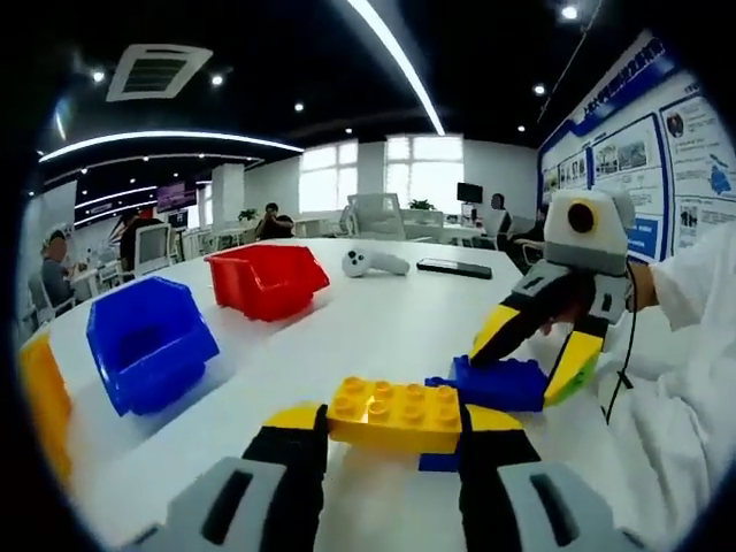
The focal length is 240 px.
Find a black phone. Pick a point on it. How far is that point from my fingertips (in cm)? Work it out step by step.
Where the fingertips would meet: pixel (379, 390), depth ≈ 12.4 cm
Black phone: pixel (432, 265), depth ≈ 51.6 cm
Forward = object depth − fingertip depth = 51.6 − 12.4 = 39.2 cm
Right of the fingertips ≈ 10.7 cm
Down from the fingertips ≈ -11.8 cm
Distance = √(forward² + right² + down²) = √(39.2² + 10.7² + (-11.8)²) = 42.3 cm
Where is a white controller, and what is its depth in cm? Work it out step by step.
Location: (359, 261)
Opposite edges: (342, 262), (407, 262)
Apparent size = 407 − 342 = 65 px
Actual size ≈ 12.7 cm
Depth = focal length × actual size / apparent size = 240 × 12.7 / 65 = 46.9 cm
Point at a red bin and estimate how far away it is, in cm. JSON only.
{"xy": [257, 290], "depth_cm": 25.6}
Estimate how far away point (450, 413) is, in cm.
10.1
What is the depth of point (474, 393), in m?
0.118
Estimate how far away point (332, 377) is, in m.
0.189
